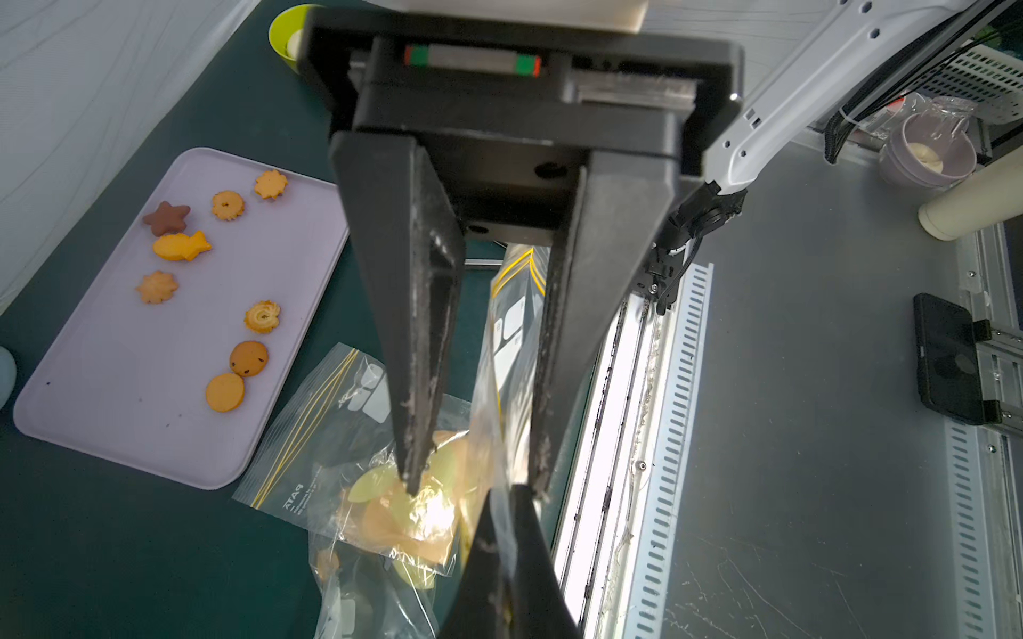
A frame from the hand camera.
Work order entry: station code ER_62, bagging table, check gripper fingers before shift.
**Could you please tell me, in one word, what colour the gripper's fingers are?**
Black

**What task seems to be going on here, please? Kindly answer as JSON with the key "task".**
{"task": "Handling a clear zip bag with the gripper, possibly to pack the cookie-like pieces"}

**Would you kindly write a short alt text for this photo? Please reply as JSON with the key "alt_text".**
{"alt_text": "A robot gripper above a table with clear zip bags and a tray of small shaped pieces."}

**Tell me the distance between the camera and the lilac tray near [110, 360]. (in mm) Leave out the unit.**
429

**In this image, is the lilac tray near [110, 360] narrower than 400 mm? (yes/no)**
Yes.

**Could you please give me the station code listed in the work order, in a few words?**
Station code ER_62

